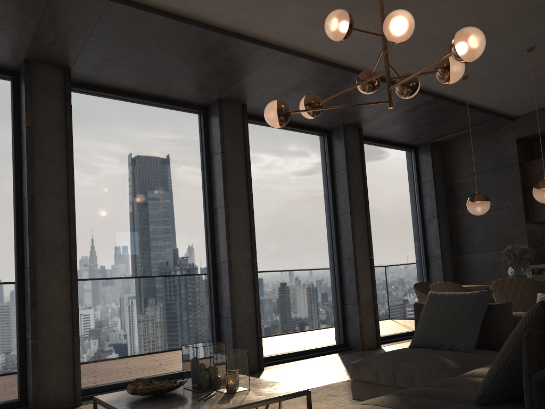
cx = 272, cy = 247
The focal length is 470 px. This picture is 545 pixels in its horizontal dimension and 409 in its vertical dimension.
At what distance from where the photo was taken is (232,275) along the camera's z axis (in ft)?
16.7

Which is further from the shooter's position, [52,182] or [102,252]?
[102,252]

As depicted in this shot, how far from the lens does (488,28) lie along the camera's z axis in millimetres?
4188

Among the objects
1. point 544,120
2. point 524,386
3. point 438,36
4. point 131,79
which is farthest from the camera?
point 544,120

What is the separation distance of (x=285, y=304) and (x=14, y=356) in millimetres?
2964

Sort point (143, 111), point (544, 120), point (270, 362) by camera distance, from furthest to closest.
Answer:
point (544, 120) > point (270, 362) > point (143, 111)

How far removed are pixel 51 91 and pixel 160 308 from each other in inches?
89.6

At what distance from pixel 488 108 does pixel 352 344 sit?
3.61 meters

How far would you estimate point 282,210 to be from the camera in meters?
5.93

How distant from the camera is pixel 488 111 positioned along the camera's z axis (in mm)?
6302

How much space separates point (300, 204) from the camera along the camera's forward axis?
611 centimetres

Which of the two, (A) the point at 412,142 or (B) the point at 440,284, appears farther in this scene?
(A) the point at 412,142

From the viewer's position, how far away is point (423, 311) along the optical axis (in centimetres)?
356

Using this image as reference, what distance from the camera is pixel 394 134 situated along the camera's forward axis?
692 cm

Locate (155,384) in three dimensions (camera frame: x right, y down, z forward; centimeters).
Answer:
(-70, 82, 281)

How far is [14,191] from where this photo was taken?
13.6ft

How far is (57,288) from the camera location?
405 cm

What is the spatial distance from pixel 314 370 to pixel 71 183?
2.98 m

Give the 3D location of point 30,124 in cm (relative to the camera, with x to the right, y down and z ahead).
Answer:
(-208, -106, 404)

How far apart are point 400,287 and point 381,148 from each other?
2135mm

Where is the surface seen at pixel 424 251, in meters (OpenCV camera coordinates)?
(2.43, 0.06, 7.48)

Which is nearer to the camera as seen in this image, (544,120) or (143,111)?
(143,111)

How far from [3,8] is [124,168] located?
1.74 metres
